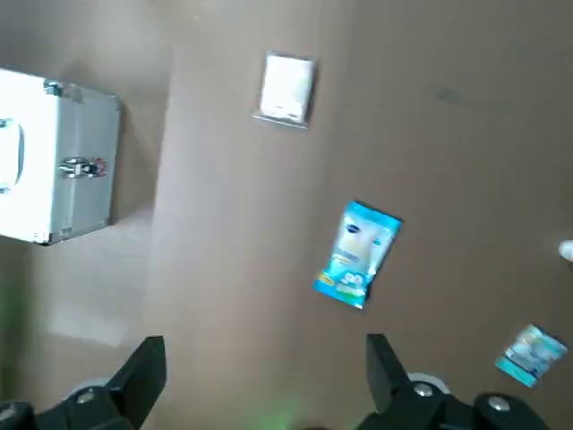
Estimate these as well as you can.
Does the flat blue-and-white plastic packet near (358, 255) measure less than 5 centimetres from side to side?
no

Determine the distance from the flat blue-and-white plastic packet near (358, 255) to the small plain white rectangular pack near (286, 88).
31.1 centimetres

I'd like the real length of the flat blue-and-white plastic packet near (358, 255), please.
17.9 centimetres

depth of the small plain white rectangular pack near (286, 88)
57.0 centimetres

